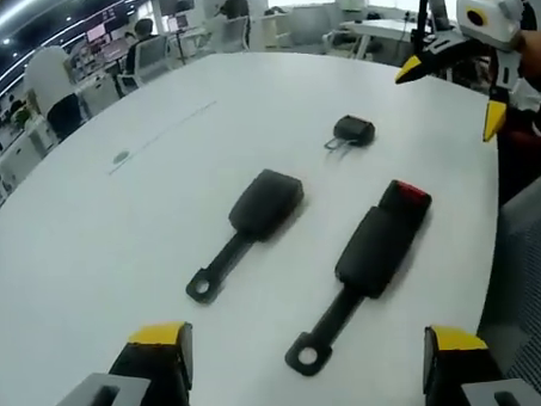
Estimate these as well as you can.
### closest to cam between the point at (110, 234) and the point at (471, 288)? Return JSON.
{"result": "point at (471, 288)"}

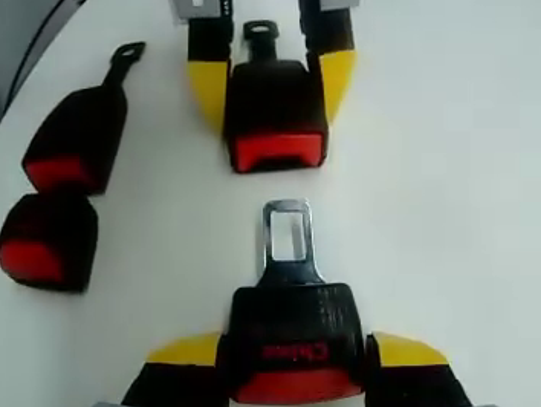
### closest to cam between the point at (174, 49) and the point at (187, 149)? Return JSON.
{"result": "point at (187, 149)"}

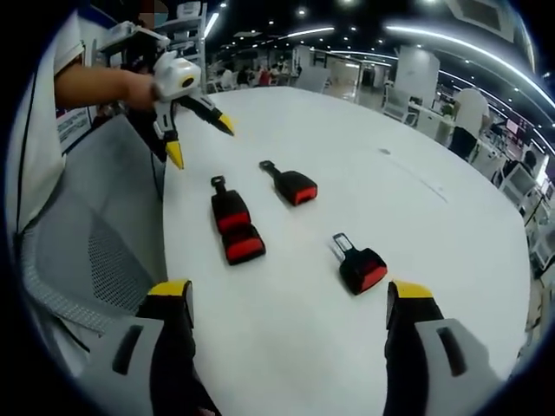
### closest to cam between the point at (196, 177) and the point at (258, 226)? Return JSON.
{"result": "point at (258, 226)"}

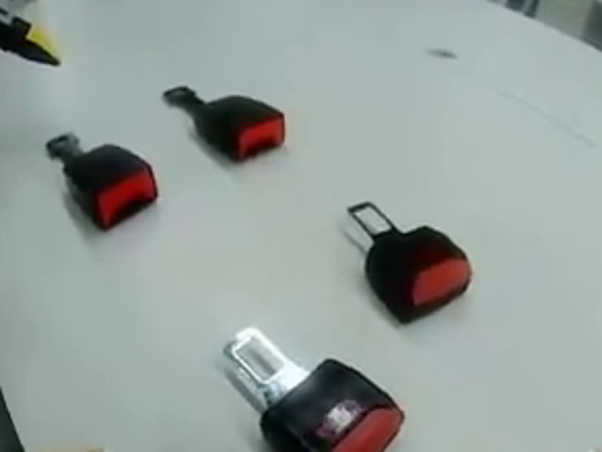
### closest to cam between the point at (192, 58) and the point at (502, 54)? Return JSON.
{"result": "point at (192, 58)"}

